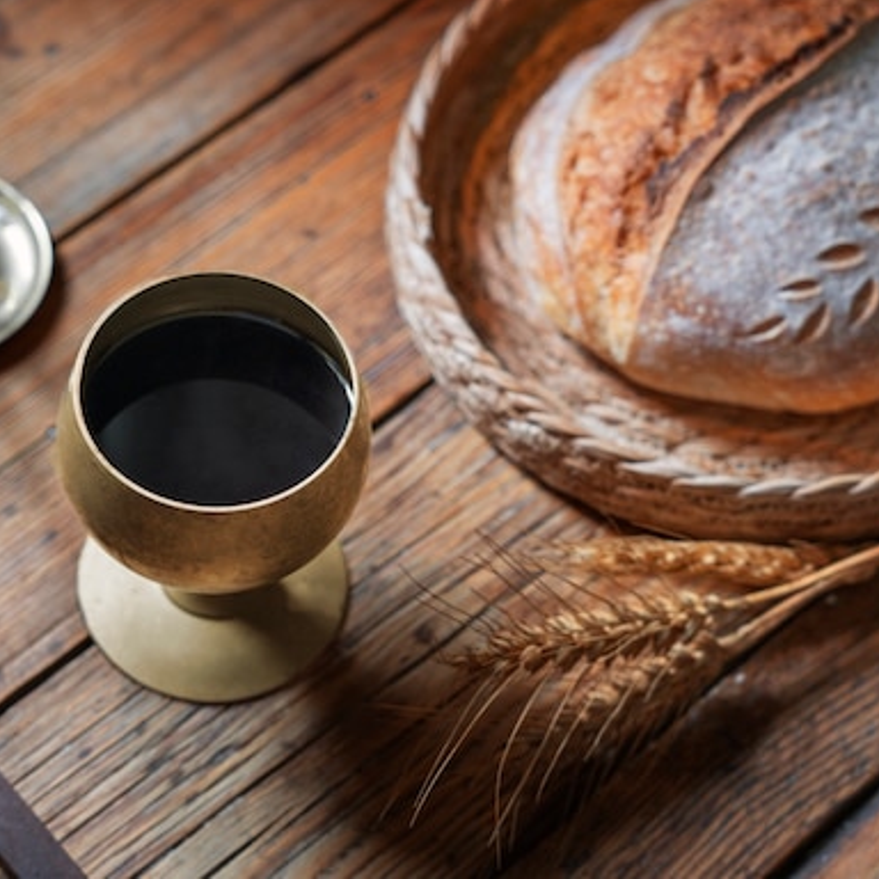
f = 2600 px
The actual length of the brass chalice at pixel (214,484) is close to 0.119m.
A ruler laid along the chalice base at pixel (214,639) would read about 0.075m.
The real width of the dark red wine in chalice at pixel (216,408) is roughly 0.075m.
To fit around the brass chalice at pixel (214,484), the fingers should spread 0.083m.
